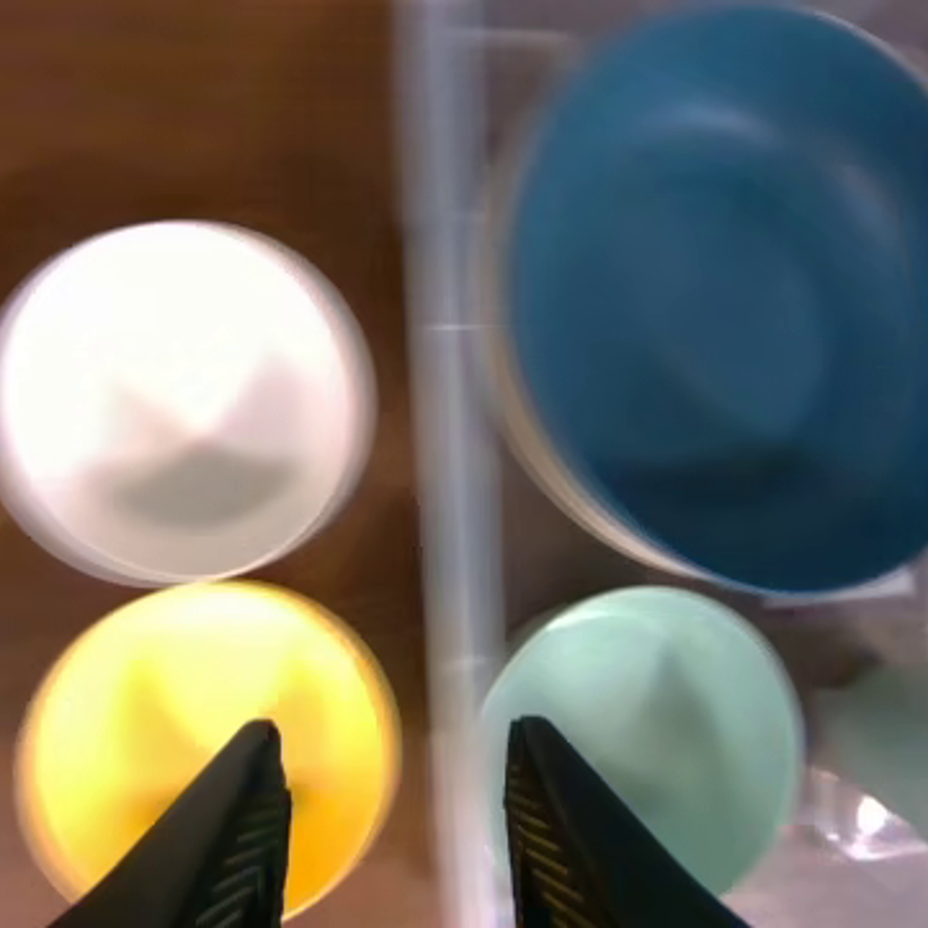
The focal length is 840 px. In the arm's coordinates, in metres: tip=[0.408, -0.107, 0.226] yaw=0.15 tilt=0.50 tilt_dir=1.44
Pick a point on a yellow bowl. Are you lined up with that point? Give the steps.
Yellow bowl: at (215, 656)
Where the gripper would land: (309, 564)
Error right in the picture ~ -0.036 m
Error up in the picture ~ -0.035 m
Picture right, in the arm's axes = (cos(yaw), sin(yaw)) = (cos(0.15), sin(0.15)) = (0.989, 0.149)
Picture up, in the arm's axes = (-sin(yaw), cos(yaw)) = (-0.149, 0.989)
Move = error right * picture right + error up * picture up = -0.036 * (0.989, 0.149) + (-0.035) * (-0.149, 0.989) = (-0.030, -0.040) m
Target = tip + move = (0.408, -0.107) + (-0.030, -0.040) = (0.378, -0.147) m
Length of the move = sqrt((-0.030)**2 + (-0.040)**2) = 0.050 m
Lined up (within 0.02 m)? 0.050 >= 0.02, so no
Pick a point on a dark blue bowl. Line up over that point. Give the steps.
Dark blue bowl: at (766, 333)
Where the gripper would land: (309, 564)
Error right in the picture ~ 0.178 m
Error up in the picture ~ 0.093 m
Picture right, in the arm's axes = (cos(yaw), sin(yaw)) = (cos(0.15), sin(0.15)) = (0.989, 0.149)
Picture up, in the arm's axes = (-sin(yaw), cos(yaw)) = (-0.149, 0.989)
Move = error right * picture right + error up * picture up = 0.178 * (0.989, 0.149) + 0.093 * (-0.149, 0.989) = (0.162, 0.118) m
Target = tip + move = (0.408, -0.107) + (0.162, 0.118) = (0.570, 0.011) m
Length of the move = sqrt(0.162**2 + 0.118**2) = 0.200 m
Lined up before the move (within 0.02 m)? 0.200 >= 0.02, so no
